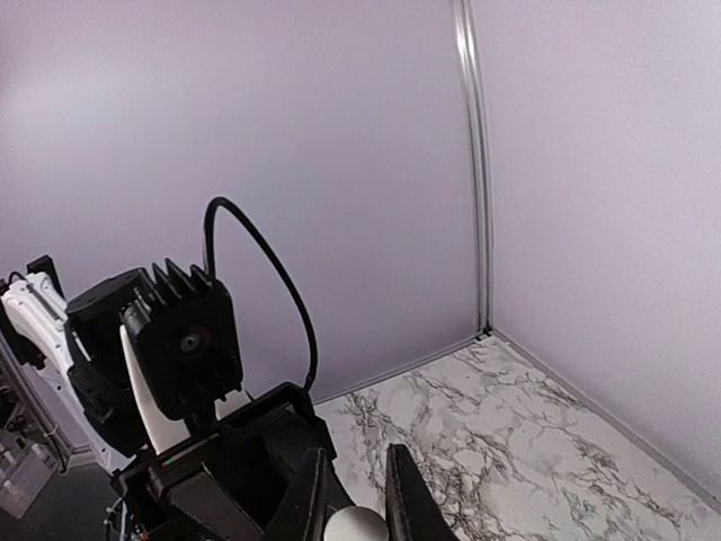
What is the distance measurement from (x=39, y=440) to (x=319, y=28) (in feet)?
3.262

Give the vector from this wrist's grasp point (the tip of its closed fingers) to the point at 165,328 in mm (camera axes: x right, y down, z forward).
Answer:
(-58, -33, 15)

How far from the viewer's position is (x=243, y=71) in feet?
1.869

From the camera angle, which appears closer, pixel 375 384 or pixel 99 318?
pixel 99 318

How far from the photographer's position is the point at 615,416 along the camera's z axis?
1.809ft

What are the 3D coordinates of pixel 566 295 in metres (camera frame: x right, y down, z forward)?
(0.401, 0.053, 0.646)

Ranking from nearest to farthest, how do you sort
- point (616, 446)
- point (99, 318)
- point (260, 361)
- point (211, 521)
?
point (211, 521) < point (99, 318) < point (616, 446) < point (260, 361)

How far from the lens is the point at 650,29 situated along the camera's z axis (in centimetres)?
33.4

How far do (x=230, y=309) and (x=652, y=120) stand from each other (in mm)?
564

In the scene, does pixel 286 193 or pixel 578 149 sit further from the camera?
pixel 286 193

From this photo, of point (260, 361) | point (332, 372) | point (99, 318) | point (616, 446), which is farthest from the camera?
point (332, 372)

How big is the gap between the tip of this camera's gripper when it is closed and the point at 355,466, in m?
0.561

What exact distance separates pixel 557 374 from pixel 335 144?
24.73 inches

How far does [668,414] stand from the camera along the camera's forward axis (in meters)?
0.441

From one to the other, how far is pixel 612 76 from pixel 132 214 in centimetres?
77.9

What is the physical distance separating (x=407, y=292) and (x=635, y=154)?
0.517 meters

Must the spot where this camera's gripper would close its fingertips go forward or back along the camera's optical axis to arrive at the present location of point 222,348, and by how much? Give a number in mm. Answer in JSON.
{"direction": "forward", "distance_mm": 35}

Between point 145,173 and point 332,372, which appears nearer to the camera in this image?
point 145,173

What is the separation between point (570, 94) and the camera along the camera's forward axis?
0.513 m

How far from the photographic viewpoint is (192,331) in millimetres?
116

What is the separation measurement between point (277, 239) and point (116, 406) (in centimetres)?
48.5

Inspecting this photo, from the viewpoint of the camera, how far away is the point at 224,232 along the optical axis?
0.636 meters

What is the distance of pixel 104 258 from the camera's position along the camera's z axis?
0.572 meters

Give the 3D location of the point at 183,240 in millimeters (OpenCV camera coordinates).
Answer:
(-283, -45, 616)

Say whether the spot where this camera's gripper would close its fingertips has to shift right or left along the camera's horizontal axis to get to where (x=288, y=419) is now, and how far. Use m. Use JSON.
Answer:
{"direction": "left", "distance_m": 0.028}

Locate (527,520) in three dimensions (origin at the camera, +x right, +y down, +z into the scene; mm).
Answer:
(248, 353, 425)

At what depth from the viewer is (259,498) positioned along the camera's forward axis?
147 millimetres
